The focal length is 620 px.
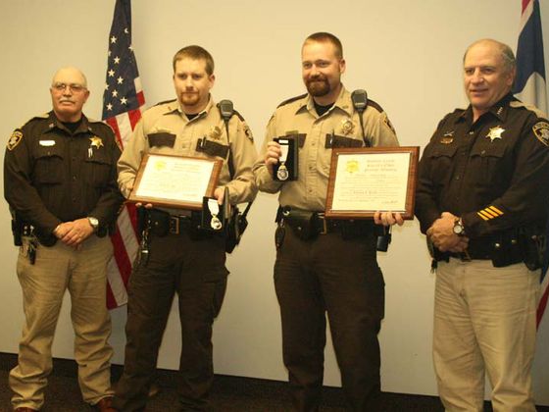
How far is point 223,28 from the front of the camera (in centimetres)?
437

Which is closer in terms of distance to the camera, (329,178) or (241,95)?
(329,178)

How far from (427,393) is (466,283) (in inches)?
57.5

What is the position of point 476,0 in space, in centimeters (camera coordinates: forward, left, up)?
(387, -127, 129)

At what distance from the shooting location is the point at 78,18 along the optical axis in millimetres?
4651

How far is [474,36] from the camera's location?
3884 millimetres

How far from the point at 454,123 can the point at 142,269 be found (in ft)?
5.94

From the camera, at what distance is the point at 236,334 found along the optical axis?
443cm

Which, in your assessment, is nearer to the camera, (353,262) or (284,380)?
(353,262)

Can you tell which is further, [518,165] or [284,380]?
[284,380]

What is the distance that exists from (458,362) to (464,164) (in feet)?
3.13

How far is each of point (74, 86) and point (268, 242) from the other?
1649mm

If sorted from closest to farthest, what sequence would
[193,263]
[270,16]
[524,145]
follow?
1. [524,145]
2. [193,263]
3. [270,16]

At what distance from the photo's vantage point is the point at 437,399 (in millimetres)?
4053

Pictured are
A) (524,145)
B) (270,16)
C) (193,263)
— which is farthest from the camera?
(270,16)

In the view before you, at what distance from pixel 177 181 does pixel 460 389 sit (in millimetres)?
1753

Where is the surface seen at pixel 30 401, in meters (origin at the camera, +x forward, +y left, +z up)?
(3.74, 1.48, -1.19)

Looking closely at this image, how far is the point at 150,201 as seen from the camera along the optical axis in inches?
127

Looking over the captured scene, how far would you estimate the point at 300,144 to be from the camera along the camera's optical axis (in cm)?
316

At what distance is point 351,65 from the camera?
411 centimetres

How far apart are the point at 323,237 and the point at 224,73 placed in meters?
1.85

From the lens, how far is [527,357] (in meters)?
2.81

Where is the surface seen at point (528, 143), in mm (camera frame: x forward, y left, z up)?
(2760, -1135, 278)
